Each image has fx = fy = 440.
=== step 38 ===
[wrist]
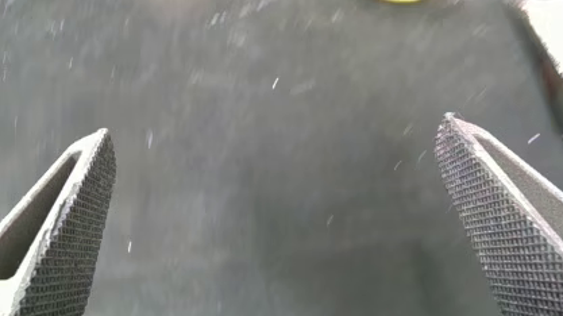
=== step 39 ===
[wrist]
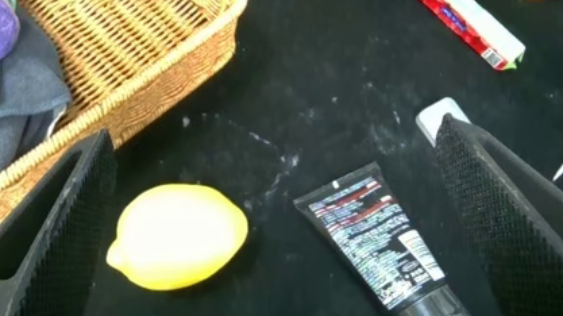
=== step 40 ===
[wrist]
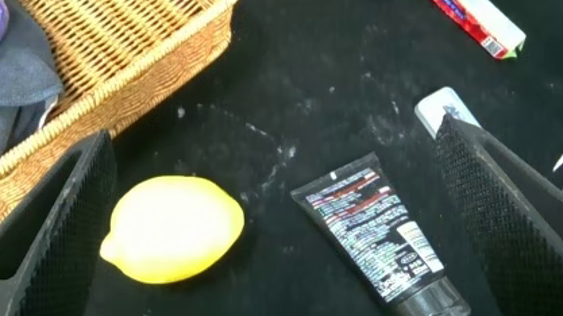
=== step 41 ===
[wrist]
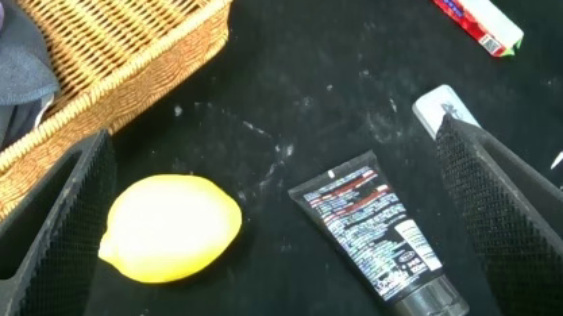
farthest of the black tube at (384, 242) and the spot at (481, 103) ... the spot at (481, 103)
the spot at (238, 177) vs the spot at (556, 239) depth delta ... 239 mm
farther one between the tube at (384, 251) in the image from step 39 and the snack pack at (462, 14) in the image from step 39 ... the snack pack
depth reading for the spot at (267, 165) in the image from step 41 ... 331 mm
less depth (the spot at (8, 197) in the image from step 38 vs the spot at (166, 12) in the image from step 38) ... the spot at (8, 197) in the image from step 38
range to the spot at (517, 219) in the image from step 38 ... 94 mm
